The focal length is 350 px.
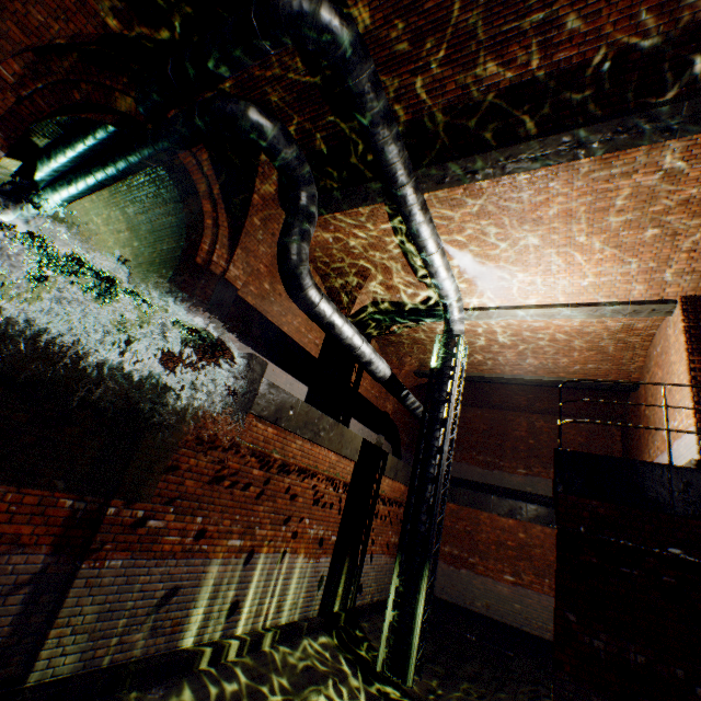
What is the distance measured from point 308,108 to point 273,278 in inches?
172

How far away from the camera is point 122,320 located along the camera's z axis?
32.2 ft

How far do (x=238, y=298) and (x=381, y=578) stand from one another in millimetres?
9697

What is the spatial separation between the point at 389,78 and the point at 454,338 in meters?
6.48

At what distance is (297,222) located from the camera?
6.81 metres

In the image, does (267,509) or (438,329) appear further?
(438,329)

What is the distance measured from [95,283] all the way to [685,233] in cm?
1481

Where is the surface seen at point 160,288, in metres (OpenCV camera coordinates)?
(-5.18, -1.69, 9.55)

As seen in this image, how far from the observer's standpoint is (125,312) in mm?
9938

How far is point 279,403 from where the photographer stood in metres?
6.89

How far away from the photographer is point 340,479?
8.95 metres

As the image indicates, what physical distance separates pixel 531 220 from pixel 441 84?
3.48 meters

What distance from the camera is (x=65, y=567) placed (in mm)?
4168

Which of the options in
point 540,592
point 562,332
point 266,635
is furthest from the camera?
point 540,592

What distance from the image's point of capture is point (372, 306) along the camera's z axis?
39.6ft

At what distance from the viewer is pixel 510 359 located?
13.4 metres

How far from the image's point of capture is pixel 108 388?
4.53 meters

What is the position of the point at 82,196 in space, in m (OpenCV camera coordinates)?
(-7.29, -4.19, 9.55)

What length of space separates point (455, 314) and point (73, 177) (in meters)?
10.7

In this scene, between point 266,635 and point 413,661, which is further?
point 413,661

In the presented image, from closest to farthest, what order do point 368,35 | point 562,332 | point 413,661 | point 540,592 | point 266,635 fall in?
point 368,35
point 266,635
point 413,661
point 562,332
point 540,592

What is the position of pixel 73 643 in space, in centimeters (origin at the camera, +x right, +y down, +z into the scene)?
(-323, 342, 409)

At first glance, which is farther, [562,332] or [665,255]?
[562,332]
